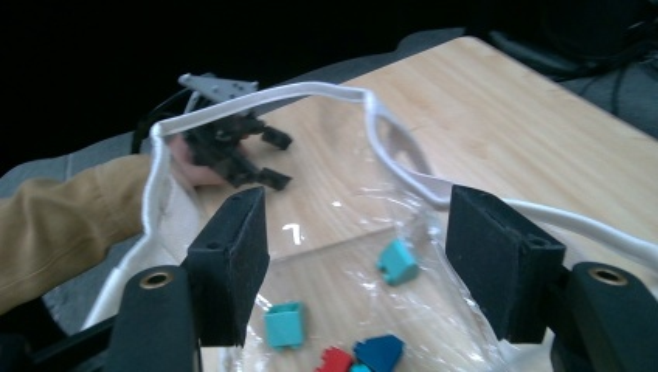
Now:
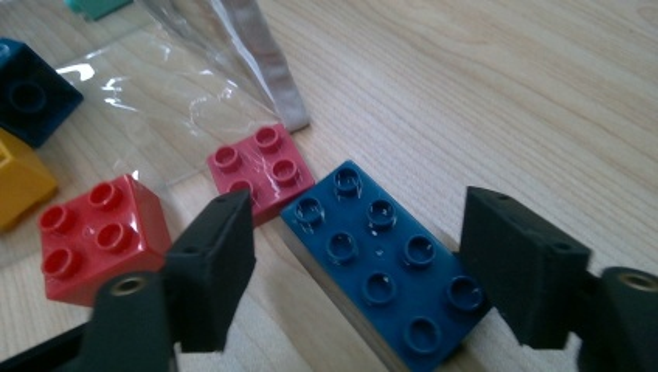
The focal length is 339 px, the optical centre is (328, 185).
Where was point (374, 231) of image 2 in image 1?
out of view
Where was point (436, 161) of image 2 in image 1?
out of view
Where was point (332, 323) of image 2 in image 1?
out of view
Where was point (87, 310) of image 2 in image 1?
out of view
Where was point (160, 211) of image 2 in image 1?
out of view
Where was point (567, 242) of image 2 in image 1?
on the gripper
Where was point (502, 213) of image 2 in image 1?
on the gripper
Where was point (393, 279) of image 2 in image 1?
out of view
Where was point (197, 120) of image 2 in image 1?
out of view
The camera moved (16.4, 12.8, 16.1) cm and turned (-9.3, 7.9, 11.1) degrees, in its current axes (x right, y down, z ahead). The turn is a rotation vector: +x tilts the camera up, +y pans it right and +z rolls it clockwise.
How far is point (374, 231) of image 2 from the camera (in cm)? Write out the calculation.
Match in image 1: out of view, so can't triangulate
Depth: about 10.4 cm
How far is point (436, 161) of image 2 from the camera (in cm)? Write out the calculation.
Match in image 1: out of view, so can't triangulate
Depth: about 12.4 cm
